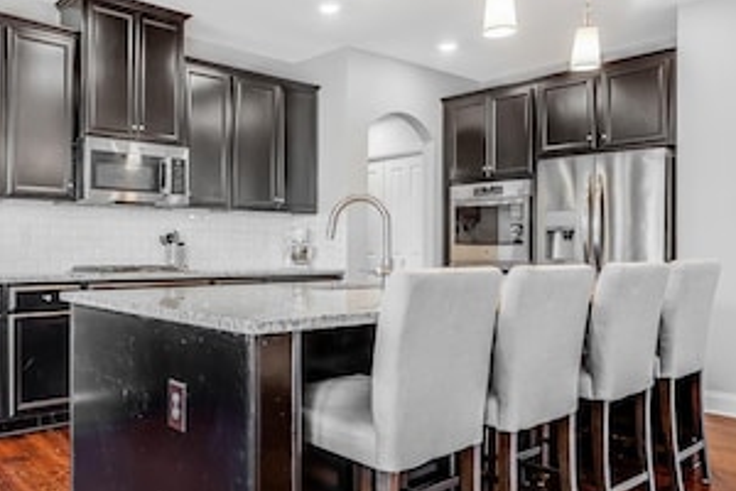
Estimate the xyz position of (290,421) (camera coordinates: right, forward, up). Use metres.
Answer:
(-0.19, 1.45, -0.40)

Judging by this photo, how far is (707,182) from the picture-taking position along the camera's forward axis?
14.9ft

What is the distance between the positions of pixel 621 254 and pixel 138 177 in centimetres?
344

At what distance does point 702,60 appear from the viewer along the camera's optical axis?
15.0 feet

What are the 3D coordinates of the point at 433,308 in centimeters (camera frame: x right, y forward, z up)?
(14, 158, -15)

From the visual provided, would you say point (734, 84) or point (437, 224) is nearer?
point (734, 84)

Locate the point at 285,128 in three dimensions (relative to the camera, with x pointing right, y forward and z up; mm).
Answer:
(-733, 5371, 975)

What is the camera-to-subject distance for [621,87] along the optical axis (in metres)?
5.17

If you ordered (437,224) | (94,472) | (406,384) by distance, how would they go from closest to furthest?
(406,384)
(94,472)
(437,224)

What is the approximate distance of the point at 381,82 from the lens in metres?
5.57

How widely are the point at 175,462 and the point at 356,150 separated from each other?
3.96 metres

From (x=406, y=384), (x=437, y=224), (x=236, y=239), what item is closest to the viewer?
(x=406, y=384)

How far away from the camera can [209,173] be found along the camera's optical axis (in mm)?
4817

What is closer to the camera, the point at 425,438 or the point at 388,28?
the point at 425,438

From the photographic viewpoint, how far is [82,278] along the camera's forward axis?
3667mm

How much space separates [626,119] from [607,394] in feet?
10.7

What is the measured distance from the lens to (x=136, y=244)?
458 cm

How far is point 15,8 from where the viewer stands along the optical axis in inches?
154

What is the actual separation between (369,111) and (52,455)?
360 centimetres

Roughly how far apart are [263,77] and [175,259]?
163 cm

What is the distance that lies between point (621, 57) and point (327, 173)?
246 centimetres

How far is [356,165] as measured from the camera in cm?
528
